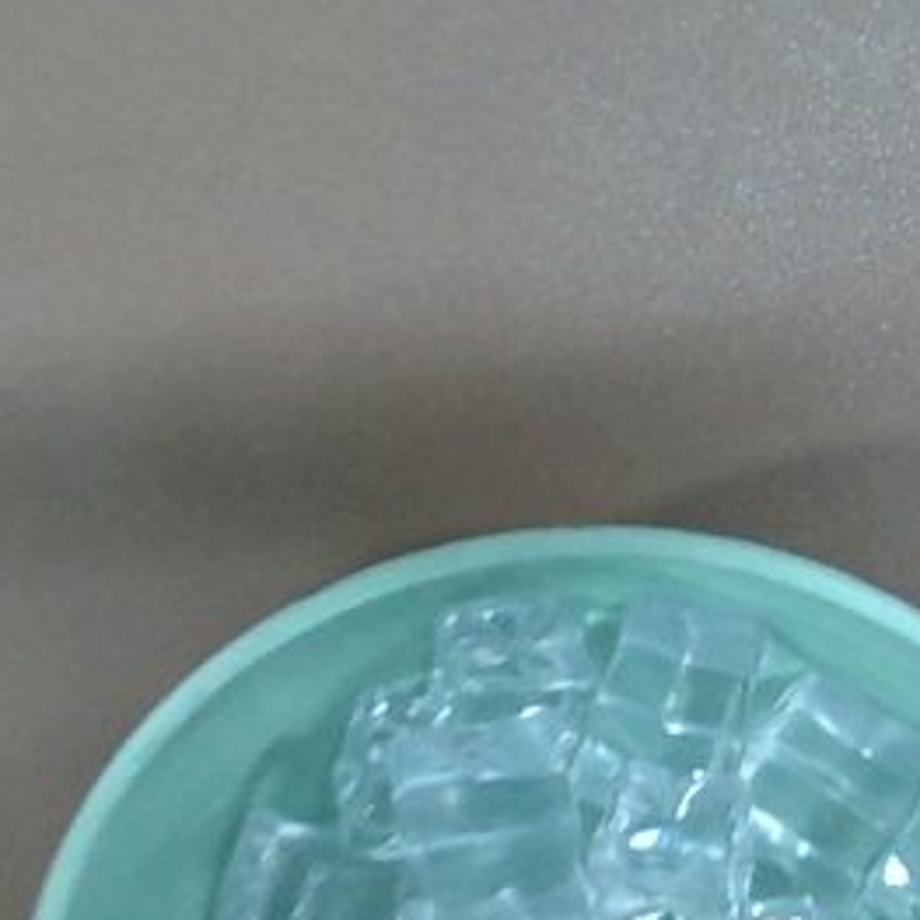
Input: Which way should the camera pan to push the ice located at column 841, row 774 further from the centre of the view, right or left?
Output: Left
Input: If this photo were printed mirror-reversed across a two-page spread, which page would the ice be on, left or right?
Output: Left
